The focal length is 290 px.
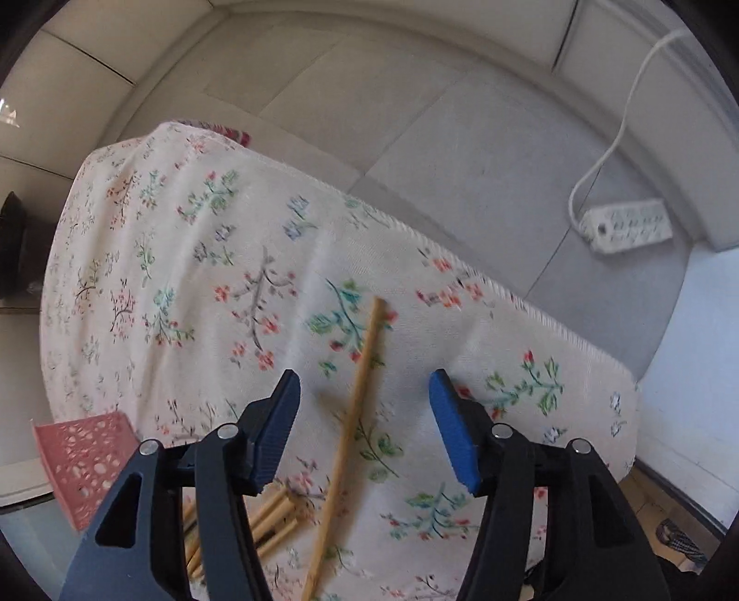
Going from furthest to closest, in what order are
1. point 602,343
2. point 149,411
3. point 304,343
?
point 602,343 > point 149,411 > point 304,343

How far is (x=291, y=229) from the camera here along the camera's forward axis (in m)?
0.152

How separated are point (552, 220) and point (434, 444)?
388 mm

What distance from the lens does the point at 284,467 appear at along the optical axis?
0.505 ft

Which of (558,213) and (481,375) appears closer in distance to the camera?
(481,375)

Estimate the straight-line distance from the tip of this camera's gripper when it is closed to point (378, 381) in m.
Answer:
0.013

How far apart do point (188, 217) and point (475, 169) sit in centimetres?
39.2

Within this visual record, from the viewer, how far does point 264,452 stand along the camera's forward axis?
0.072 metres

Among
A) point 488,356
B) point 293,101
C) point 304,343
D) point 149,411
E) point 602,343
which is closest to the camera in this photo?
point 488,356

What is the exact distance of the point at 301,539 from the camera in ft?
0.496

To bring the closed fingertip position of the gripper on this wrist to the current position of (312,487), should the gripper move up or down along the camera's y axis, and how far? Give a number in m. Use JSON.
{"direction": "down", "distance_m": 0.077}

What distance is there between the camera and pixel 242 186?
0.160m

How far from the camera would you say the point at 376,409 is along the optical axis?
0.140 m

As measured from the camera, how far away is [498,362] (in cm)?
12.7

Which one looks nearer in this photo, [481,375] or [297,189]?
[481,375]

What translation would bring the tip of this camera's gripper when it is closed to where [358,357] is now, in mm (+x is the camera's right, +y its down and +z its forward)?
(-4, -11, 13)

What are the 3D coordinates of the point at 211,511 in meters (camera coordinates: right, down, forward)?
(-0.034, 0.045, 0.043)

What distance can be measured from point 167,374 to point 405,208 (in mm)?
371

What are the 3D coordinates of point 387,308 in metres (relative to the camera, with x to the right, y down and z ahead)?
(0.011, 0.001, 0.139)

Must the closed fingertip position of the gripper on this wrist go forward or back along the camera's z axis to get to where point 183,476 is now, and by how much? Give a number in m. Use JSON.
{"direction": "back", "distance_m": 0.072}

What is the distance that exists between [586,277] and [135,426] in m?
0.591

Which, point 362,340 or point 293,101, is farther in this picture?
point 293,101

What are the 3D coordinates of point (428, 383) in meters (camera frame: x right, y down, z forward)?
(0.032, 0.038, 0.134)

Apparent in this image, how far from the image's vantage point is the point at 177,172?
18.2 centimetres

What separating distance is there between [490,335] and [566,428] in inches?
2.84

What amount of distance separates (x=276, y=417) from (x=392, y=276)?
8.5 cm

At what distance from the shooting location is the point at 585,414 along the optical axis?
11.4 centimetres
